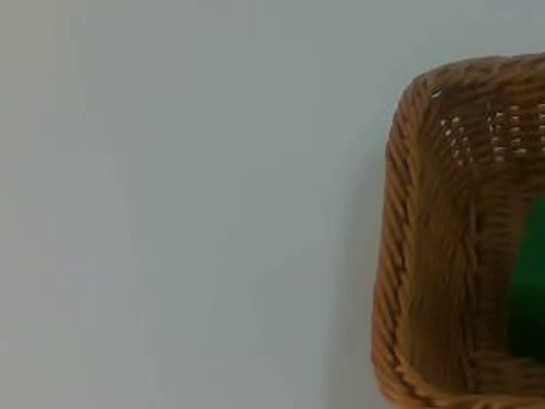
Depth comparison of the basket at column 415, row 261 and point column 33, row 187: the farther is point column 33, row 187.
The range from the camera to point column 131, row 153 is 0.591 m.
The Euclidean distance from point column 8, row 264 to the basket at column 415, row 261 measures 0.220 m.
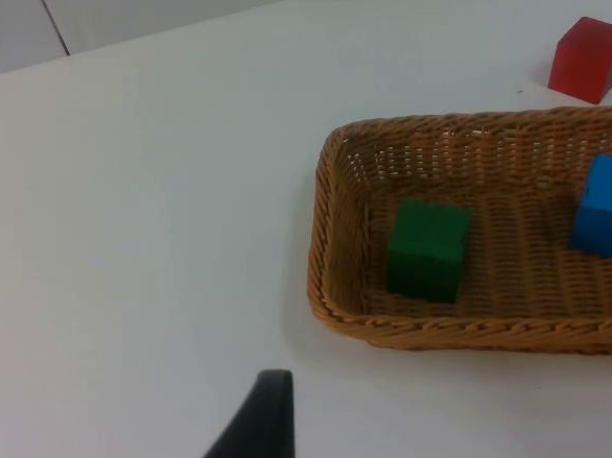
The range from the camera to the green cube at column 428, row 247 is 0.419 m.
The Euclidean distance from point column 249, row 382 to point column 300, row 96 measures 0.308 m.
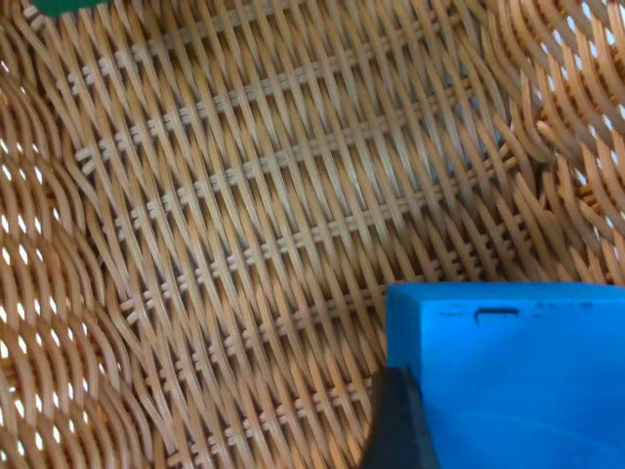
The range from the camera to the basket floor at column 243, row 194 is 0.180 m.
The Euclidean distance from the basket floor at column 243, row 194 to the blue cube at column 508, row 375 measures 0.102 m.
